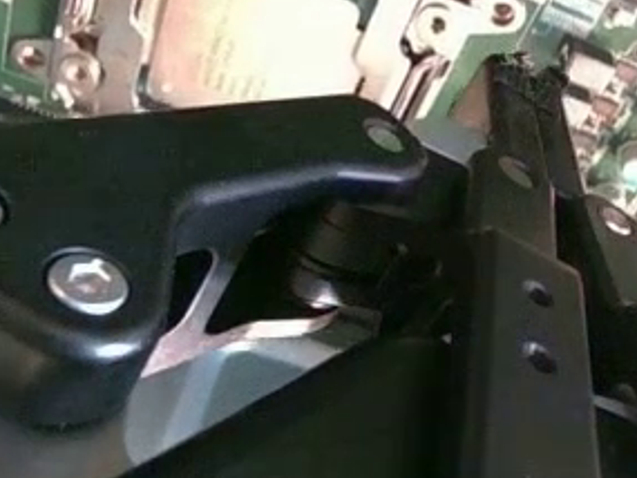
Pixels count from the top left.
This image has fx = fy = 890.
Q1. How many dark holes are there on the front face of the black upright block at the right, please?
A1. There are two dark holes on it.

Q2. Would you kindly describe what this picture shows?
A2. A close-up view shows black mechanical gripper parts with metal fasteners in front of a brightly lit green circuit board with metallic components.

Q3. Say whether the spot at (255, 18) is located less than 100 millimetres from the camera that shot this. Return a boolean.
A3. false

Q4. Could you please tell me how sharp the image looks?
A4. Somewhat soft and grainy.

Q5. what is distance of pixel (126, 7) to the camera
Roughly is fine.
A5. 193 millimetres

Q6. Determine whether pixel (164, 79) or pixel (557, 146) is closer to the camera.
A6. pixel (557, 146)

